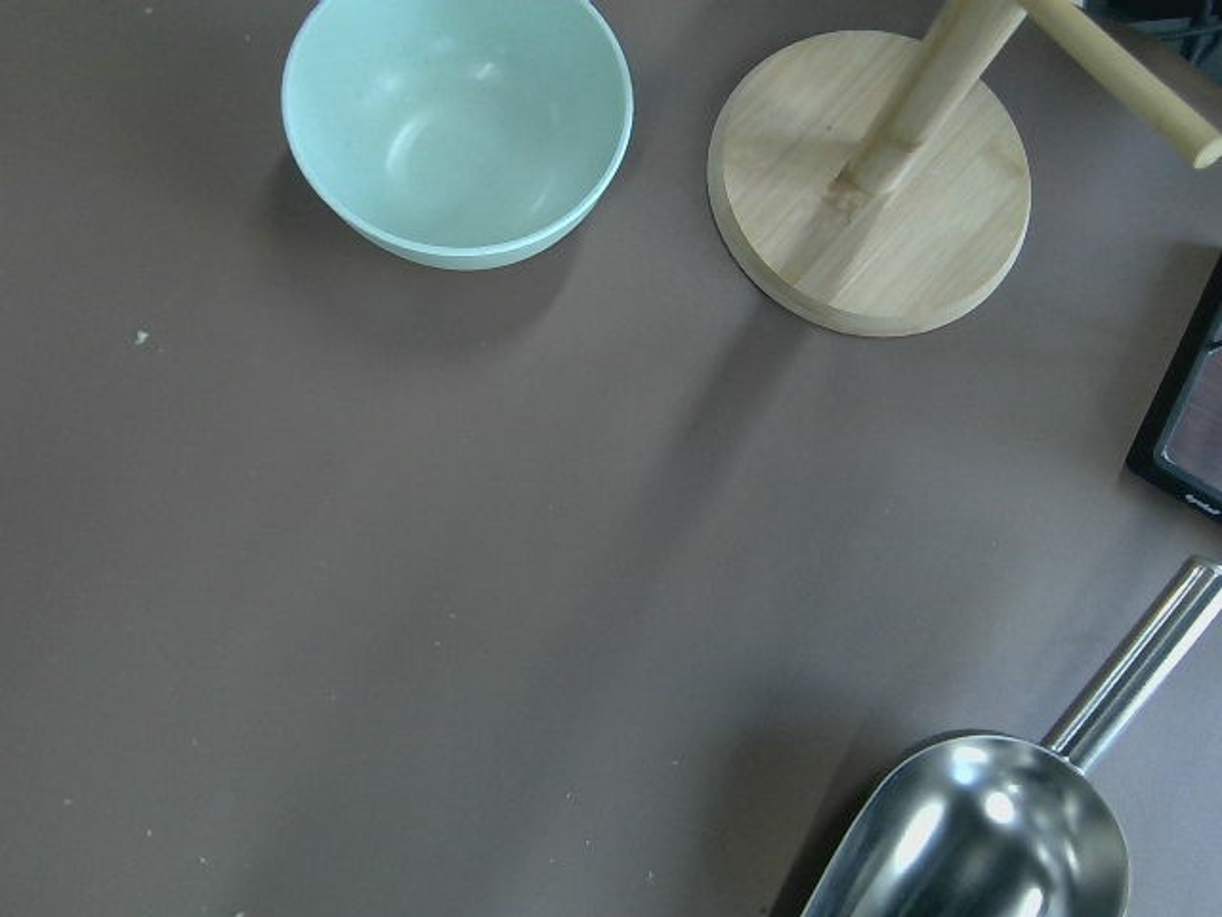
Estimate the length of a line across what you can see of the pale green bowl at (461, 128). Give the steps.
Actual size ≈ 12.9 cm
Opposite edges: (287, 134), (629, 134)
Apparent size = 629 - 287 = 342 px
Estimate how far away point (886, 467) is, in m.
0.381
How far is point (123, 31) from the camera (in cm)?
39.7
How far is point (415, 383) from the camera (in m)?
0.372
